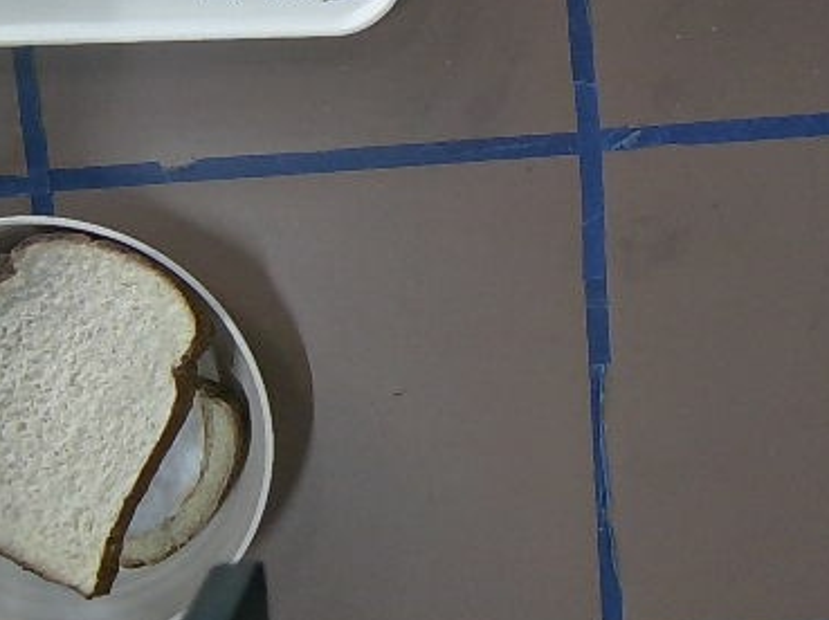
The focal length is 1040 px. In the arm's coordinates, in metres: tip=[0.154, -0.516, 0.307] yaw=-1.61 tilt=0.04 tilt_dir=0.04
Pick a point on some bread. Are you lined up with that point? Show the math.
Bread: pixel (43, 423)
Spot straight below the gripper: (533, 287)
Offset right in the picture: about -0.206 m
Offset up in the picture: about -0.048 m
Picture right, in the arm's axes = (cos(yaw), sin(yaw)) = (cos(-1.61), sin(-1.61)) = (-0.039, -0.999)
Picture up, in the arm's axes = (-sin(yaw), cos(yaw)) = (0.999, -0.039)
Move = offset right * picture right + offset up * picture up = -0.206 * (-0.039, -0.999) + (-0.048) * (0.999, -0.039) = (-0.040, 0.208) m
Target = tip + move = (0.154, -0.516) + (-0.040, 0.208) = (0.114, -0.308) m
Distance to move = sqrt((-0.040)^2 + 0.208^2) = 0.212 m
Lined up (within 0.02 m)? 0.212 >= 0.02, so no
